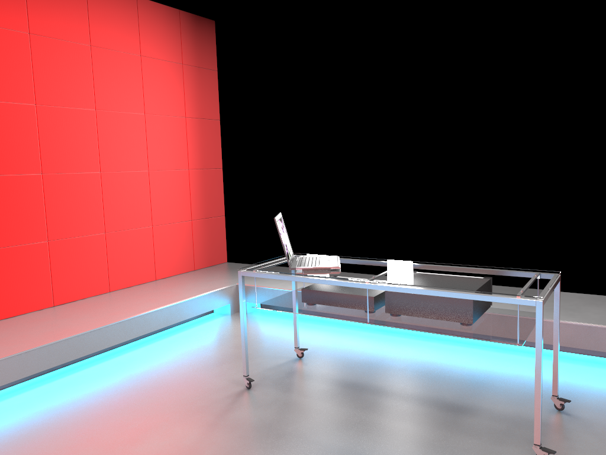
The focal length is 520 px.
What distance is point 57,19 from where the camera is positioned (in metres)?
3.93

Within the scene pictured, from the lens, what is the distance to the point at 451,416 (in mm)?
2557

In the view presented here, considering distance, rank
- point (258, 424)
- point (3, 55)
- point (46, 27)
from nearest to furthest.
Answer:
point (258, 424)
point (3, 55)
point (46, 27)

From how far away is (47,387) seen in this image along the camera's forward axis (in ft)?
10.1

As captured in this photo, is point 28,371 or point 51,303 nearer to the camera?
point 28,371

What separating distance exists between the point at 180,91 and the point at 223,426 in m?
3.42

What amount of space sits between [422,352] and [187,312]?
1.79 m

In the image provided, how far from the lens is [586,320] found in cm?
318

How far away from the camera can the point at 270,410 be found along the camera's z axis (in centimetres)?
269

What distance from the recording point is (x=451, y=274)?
2543 mm

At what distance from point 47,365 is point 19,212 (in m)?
1.22

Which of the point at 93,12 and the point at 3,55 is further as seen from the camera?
the point at 93,12

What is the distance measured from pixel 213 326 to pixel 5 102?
2202 millimetres

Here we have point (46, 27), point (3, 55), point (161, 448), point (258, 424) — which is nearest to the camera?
point (161, 448)

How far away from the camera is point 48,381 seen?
3177 mm

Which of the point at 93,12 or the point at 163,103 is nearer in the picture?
the point at 93,12

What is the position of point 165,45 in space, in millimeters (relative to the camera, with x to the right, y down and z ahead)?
(-1263, -1671, 4818)

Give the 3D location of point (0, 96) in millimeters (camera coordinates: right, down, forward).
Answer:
(-2073, -895, 3601)

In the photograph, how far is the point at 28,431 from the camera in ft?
8.41

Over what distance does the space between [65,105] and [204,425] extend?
2.73 meters

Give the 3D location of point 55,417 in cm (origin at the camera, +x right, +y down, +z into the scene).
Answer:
(-127, 98, 269)

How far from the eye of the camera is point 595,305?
11.4 feet

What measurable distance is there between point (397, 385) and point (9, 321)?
2.64 metres
